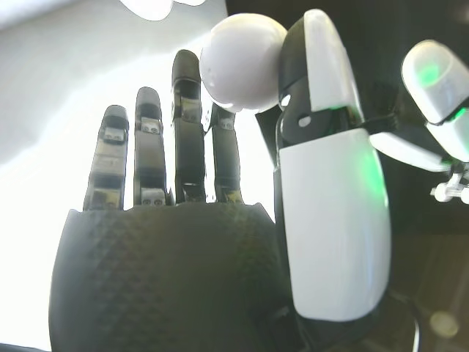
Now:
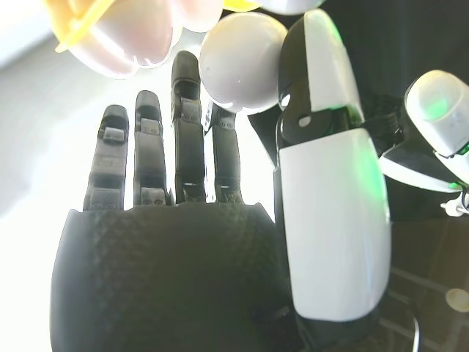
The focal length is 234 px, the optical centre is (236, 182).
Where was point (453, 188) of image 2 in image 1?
[442, 166]
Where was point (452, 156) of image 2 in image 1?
[441, 123]
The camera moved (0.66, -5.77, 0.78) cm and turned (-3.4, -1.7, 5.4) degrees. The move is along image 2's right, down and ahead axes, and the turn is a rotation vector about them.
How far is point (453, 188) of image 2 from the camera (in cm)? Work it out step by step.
In image 1: (442, 166)
Lens distortion: too large to triangulate
Estimated depth ~ 21.3 cm
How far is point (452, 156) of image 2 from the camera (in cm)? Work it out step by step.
In image 1: (441, 123)
Lens distortion: too large to triangulate
Estimated depth ~ 17.3 cm
